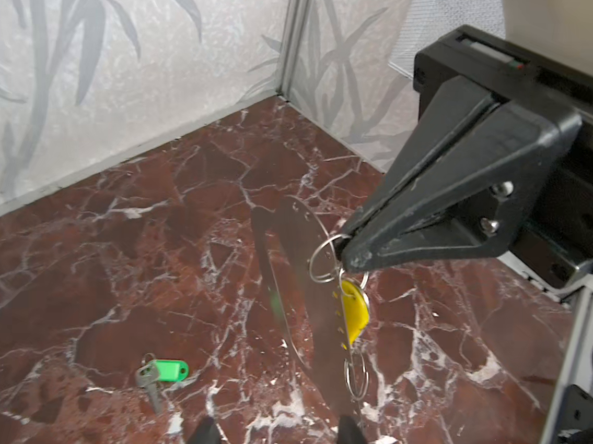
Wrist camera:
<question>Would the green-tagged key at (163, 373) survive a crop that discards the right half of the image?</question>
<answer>yes</answer>
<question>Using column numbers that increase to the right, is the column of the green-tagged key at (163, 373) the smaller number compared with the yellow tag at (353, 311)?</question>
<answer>yes</answer>
